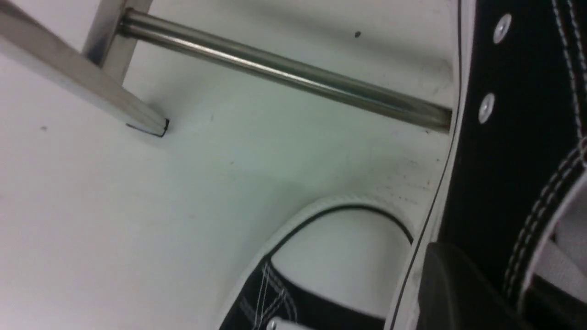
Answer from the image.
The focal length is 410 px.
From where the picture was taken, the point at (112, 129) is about 0.241m away.
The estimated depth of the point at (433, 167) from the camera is 0.250m.
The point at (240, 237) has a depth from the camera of 0.239m.
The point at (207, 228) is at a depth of 0.238m.
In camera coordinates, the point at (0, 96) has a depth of 0.239m.
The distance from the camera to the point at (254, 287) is 0.201m.
